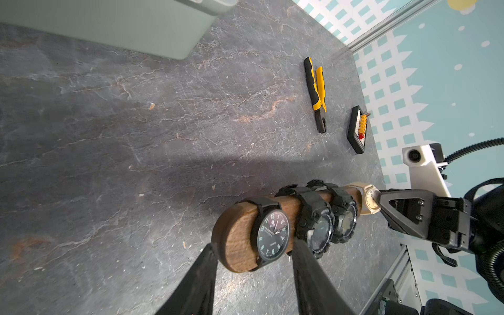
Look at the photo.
The sideways correction needed to align the end effector with the cream watch at (x=368, y=190) is 18 centimeters to the right.
The sideways correction needed to align the end effector with the black watch at (x=344, y=205) is 11 centimeters to the right.
The along-axis distance from the fingertips to the black watch at (x=344, y=205) works out to 10 centimeters.
The wooden stand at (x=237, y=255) sits 5 centimeters from the gripper's fingertips.
Looking down the gripper's axis, the fingertips are behind the cream watch at (x=368, y=190) by 16 centimeters.
